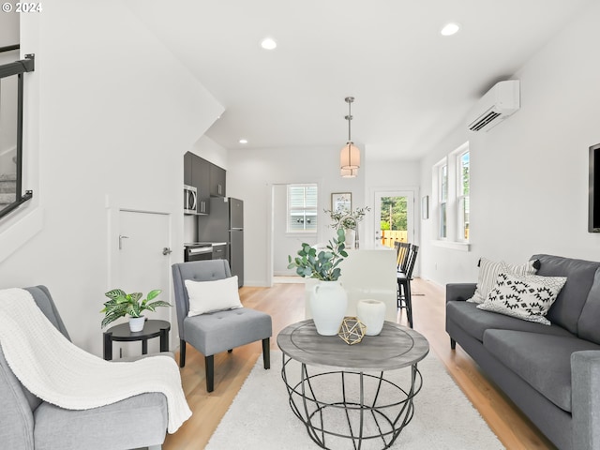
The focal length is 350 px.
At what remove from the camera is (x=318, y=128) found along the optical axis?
5473mm

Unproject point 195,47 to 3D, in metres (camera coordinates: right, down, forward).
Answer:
(-0.91, -1.55, 3.05)

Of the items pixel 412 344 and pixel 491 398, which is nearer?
pixel 412 344

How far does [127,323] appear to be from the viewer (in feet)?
7.39

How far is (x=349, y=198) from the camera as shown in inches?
252

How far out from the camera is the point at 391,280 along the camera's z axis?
3.55 meters

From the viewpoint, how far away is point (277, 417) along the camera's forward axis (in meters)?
2.03

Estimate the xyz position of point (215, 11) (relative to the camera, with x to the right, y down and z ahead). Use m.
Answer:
(-0.62, -1.55, 2.54)

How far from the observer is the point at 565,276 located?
93.5 inches

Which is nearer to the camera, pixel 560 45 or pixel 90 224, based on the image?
pixel 90 224

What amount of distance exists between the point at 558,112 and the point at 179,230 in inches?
135

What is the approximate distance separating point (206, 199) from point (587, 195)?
4.89m

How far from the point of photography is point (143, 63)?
108 inches

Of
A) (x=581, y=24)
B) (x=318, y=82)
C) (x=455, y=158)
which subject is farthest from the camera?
(x=455, y=158)

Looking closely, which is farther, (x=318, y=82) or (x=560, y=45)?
(x=318, y=82)

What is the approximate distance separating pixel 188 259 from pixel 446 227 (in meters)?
4.29

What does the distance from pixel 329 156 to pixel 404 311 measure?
3149 mm

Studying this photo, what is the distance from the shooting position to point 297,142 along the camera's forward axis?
20.6 feet

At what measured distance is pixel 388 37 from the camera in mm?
2861

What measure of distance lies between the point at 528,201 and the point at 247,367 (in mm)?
2934

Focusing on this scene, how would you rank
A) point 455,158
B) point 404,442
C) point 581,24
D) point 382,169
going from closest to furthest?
point 404,442 → point 581,24 → point 455,158 → point 382,169

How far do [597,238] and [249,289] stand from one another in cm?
508

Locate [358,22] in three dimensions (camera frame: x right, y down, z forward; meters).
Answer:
(0.44, -1.54, 2.65)
